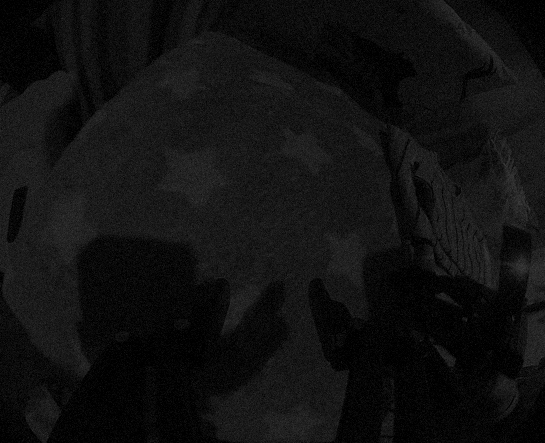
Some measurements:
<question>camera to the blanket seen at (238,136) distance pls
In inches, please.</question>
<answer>About 7.4 inches.</answer>
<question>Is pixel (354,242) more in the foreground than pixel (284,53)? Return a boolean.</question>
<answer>True</answer>
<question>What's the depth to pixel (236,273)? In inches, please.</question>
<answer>About 6.3 inches.</answer>
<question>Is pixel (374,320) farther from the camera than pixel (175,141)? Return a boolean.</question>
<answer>True</answer>
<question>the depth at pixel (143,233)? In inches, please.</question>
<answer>About 5.6 inches.</answer>
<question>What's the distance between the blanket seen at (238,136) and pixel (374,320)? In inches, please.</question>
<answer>About 9.4 inches.</answer>
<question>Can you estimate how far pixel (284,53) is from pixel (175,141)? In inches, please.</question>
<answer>About 9.6 inches.</answer>
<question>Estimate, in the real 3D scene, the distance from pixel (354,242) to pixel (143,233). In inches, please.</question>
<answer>About 7.7 inches.</answer>
